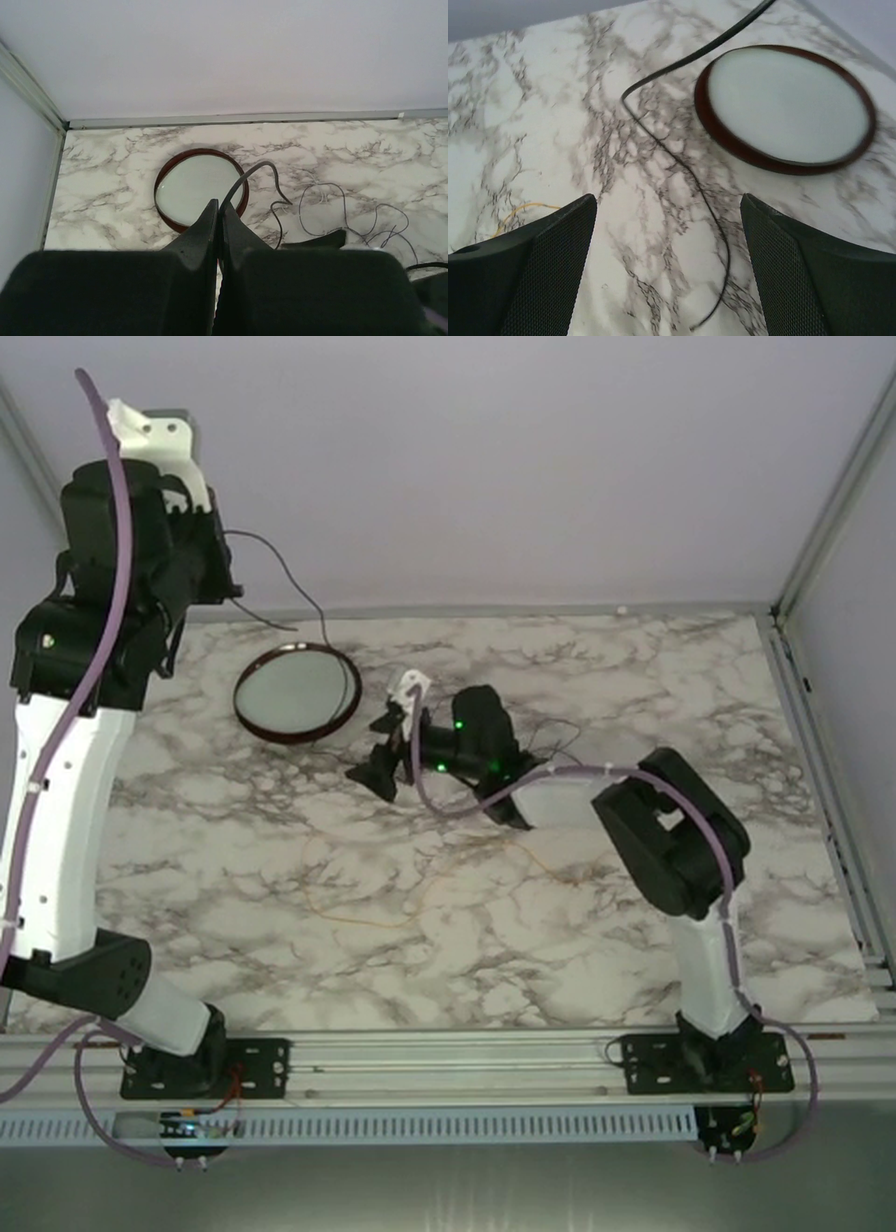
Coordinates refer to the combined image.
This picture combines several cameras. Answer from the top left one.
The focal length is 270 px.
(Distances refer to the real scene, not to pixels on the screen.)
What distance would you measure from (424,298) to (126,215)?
52.3 cm

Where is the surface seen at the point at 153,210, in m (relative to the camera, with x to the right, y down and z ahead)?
(-0.154, 0.091, 0.600)

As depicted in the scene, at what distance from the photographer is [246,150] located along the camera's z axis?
67.1 centimetres

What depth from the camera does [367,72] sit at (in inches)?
24.53

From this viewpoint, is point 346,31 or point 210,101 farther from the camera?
point 210,101

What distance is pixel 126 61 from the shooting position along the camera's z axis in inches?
21.84

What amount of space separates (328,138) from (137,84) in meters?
0.48

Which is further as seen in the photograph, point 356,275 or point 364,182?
point 364,182

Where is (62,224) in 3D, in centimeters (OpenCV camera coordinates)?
(-34.4, 11.8, 58.0)

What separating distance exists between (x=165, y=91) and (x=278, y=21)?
289 mm

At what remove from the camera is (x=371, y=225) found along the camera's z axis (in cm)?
60.3

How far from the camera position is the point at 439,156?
682 millimetres

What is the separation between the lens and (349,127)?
70.9cm

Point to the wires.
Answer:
[258, 166]

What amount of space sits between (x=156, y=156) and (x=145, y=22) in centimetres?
28.8

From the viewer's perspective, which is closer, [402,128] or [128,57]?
[128,57]

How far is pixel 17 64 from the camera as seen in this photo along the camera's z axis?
0.53 meters

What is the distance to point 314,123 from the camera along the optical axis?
0.71 meters
